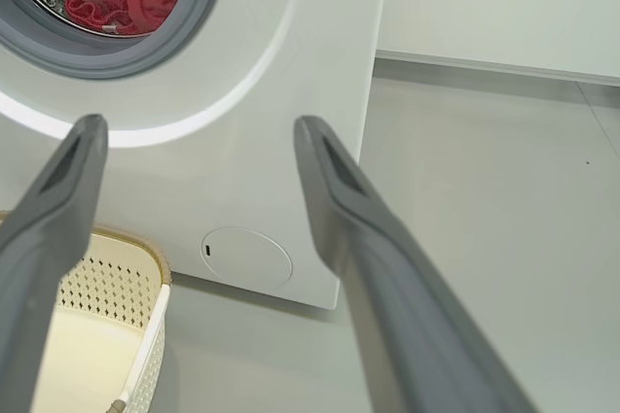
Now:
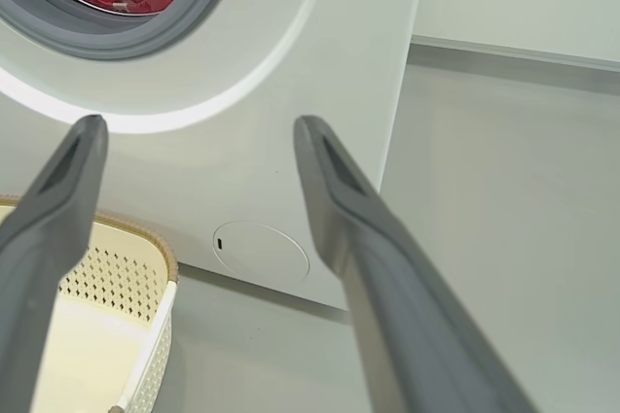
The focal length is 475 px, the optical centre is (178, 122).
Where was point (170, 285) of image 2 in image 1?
[164, 288]
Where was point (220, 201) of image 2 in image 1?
[207, 209]
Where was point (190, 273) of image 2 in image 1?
[179, 280]
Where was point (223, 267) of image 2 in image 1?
[211, 273]
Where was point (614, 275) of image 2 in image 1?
[573, 269]
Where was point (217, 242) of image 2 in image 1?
[205, 249]
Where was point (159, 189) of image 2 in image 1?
[149, 200]
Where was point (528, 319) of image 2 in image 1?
[496, 312]
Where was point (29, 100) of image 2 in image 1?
[24, 118]
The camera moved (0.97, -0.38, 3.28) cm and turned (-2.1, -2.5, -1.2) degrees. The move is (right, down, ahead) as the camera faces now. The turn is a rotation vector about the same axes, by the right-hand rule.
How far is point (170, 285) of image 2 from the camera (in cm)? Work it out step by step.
In image 1: (164, 288)
Lens distortion: small
With the camera's turn undone = (164, 288) rotated by (2.1, 2.5, 1.2) degrees = (182, 269)
Disparity in y = 269 − 285 = -16 px
Pixels from centre = 269 − 122 = 147 px
Depth = (focal length × move down − pixels from centre × move ahead) ÷ disparity = (475 × (-0.38) − 147 × 3.28) ÷ (-16) = (-180.5 − 482.16) ÷ (-16) = -662.66 ÷ (-16) = 41.4 cm
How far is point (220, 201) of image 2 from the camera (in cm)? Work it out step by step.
In image 1: (207, 209)
Lens distortion: small
With the camera's turn undone = (207, 209) rotated by (2.1, 2.5, 1.2) degrees = (226, 192)
Disparity in y = 192 − 201 = -9 px, too small to triangulate
Depth by eye ≈ 49.5 cm
